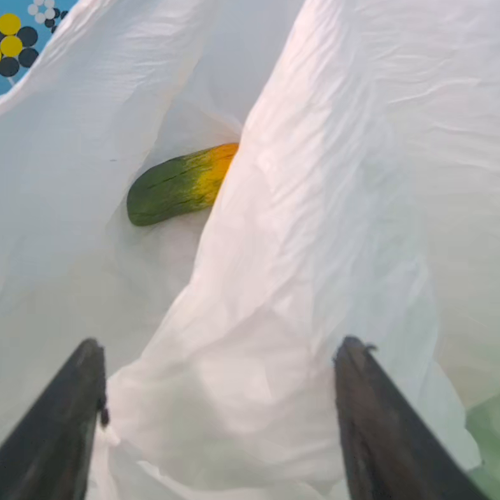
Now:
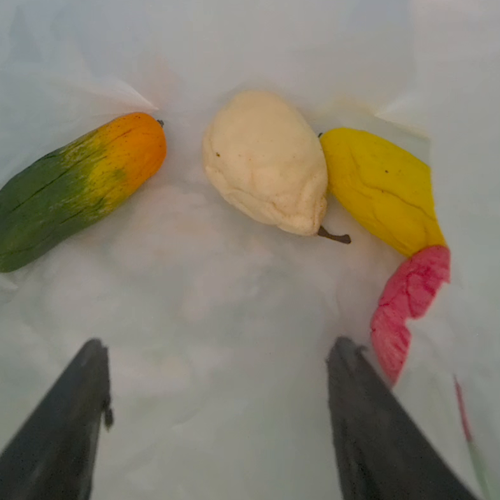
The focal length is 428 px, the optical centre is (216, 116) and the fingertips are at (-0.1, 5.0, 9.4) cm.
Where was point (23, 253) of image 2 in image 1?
[149, 216]
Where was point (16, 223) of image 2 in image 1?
[149, 197]
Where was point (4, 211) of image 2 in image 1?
[143, 186]
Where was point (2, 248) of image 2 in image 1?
[138, 209]
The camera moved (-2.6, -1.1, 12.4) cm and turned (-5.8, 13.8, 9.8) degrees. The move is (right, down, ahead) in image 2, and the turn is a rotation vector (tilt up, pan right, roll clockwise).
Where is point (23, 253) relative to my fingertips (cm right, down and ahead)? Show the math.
In image 1: (149, 216)
Lens distortion: small
Without the rotation = (149, 216) rotated by (5.8, -13.8, -9.8) degrees = (56, 196)
Parallax in y = 196 - 253 = -57 px
Pixels from centre = 196 - 116 = 80 px
Depth = (focal length · move down - pixels from centre · move ahead) / parallax = (428 · (-1.1) - 80 · 12.4) / (-57) = (-470.8 - 992) / (-57) = -1462.8 / (-57) = 25.7 cm
Right of the camera ≈ -11.6 cm
Down from the camera ≈ 7.8 cm
Offset = (right, down, depth) - fingertips = (-11.6, 7.8, 25.7) - (-0.1, 5.0, 9.4) = (-11.5, 2.8, 16.3) cm
Between the fingers? no
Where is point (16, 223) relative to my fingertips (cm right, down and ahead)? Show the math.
In image 1: (149, 197)
Lens distortion: small
Without the rotation = (149, 197) rotated by (5.8, -13.8, -9.8) degrees = (52, 176)
Parallax in y = 176 - 223 = -47 px
Pixels from centre = 176 - 116 = 60 px
Depth = (focal length · move down - pixels from centre · move ahead) / parallax = (428 · (-1.1) - 60 · 12.4) / (-47) = (-470.8 - 744) / (-47) = -1214.8 / (-47) = 25.8 cm
Right of the camera ≈ -12.2 cm
Down from the camera ≈ 6.2 cm
Offset = (right, down, depth) - fingertips = (-12.2, 6.2, 25.8) - (-0.1, 5.0, 9.4) = (-12.1, 1.2, 16.4) cm
Between the fingers? no
